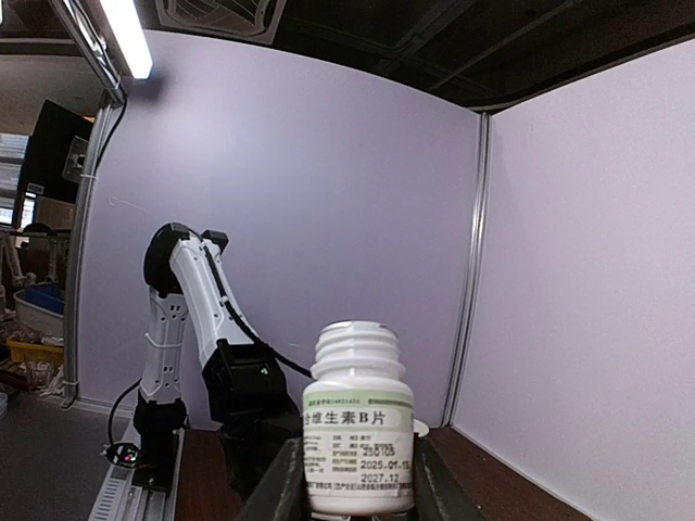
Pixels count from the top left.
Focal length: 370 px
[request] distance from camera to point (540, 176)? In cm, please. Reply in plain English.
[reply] From the look of it, point (540, 176) is 82.7 centimeters from the camera.
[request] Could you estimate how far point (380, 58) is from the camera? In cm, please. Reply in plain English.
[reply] The estimated depth of point (380, 58) from the camera is 303.1 centimeters.
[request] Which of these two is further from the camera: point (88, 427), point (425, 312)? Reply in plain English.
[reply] Of point (88, 427) and point (425, 312), the camera is farther from point (425, 312).
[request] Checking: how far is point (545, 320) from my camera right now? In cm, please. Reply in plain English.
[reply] The estimated depth of point (545, 320) from the camera is 76.2 centimeters.
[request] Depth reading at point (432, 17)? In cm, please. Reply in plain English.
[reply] From the look of it, point (432, 17) is 242.3 centimeters from the camera.
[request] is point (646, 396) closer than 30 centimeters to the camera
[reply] No
